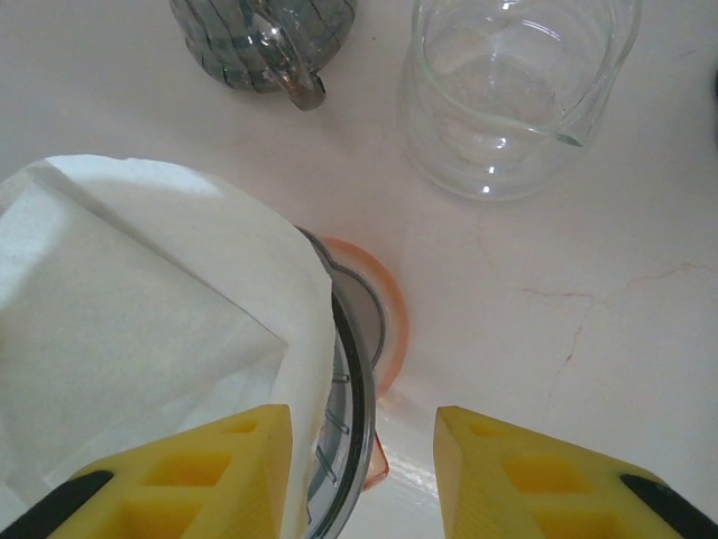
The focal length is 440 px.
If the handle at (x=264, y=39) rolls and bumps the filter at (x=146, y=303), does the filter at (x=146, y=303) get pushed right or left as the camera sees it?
left

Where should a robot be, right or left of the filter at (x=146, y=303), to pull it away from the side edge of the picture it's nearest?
right

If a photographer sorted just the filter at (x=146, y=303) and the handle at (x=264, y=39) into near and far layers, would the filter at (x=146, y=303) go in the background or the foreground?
the foreground

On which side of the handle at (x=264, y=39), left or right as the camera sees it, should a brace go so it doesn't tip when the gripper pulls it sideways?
right

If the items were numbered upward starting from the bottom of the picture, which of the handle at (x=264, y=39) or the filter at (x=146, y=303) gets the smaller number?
the filter

